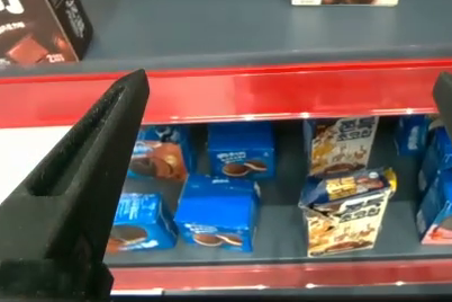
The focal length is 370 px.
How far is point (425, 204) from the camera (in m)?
0.549
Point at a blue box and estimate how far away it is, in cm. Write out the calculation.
Pixel: (215, 218)
Edge pixels: (212, 245), (221, 179)
Apparent span = √((221 - 212)² + (245 - 179)²) = 67 px
Actual span ≈ 10.3 cm
Distance = focal length × actual span / apparent span = 370 × 10.3 / 67 = 56.9 cm
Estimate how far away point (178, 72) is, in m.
0.255
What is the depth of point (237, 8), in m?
0.301
